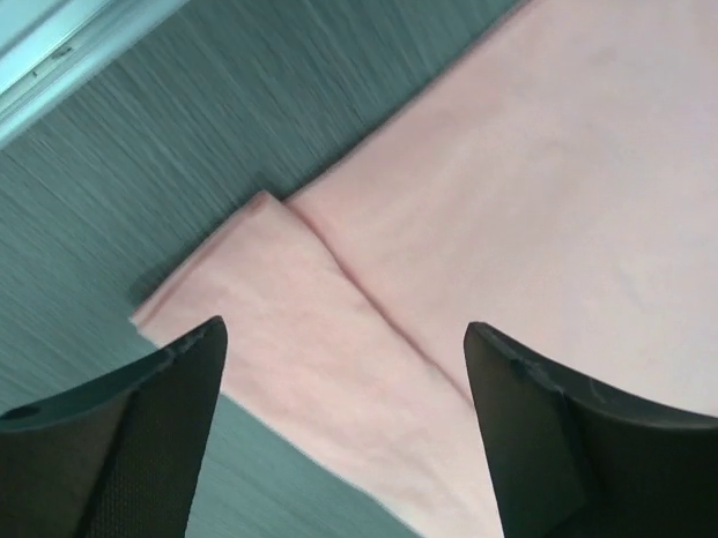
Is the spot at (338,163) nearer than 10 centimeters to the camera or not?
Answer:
Nope
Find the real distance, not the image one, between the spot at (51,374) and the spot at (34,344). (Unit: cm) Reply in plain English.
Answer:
The spot at (51,374) and the spot at (34,344) sit about 2 centimeters from each other.
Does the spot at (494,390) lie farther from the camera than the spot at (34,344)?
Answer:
Nope
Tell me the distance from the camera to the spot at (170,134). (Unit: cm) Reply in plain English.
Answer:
In camera coordinates, the spot at (170,134) has a depth of 21 centimeters.
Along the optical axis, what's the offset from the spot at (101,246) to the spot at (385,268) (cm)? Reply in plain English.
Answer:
With the spot at (101,246) set to zero depth, the spot at (385,268) sits at 4 centimeters.
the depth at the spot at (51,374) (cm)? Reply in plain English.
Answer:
Measured from the camera, the spot at (51,374) is 24 centimeters away.
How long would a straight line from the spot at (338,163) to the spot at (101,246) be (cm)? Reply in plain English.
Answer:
The vector from the spot at (338,163) to the spot at (101,246) has a length of 12 centimeters.
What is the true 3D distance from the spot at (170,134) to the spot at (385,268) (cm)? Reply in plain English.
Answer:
The distance of the spot at (170,134) from the spot at (385,268) is about 13 centimeters.
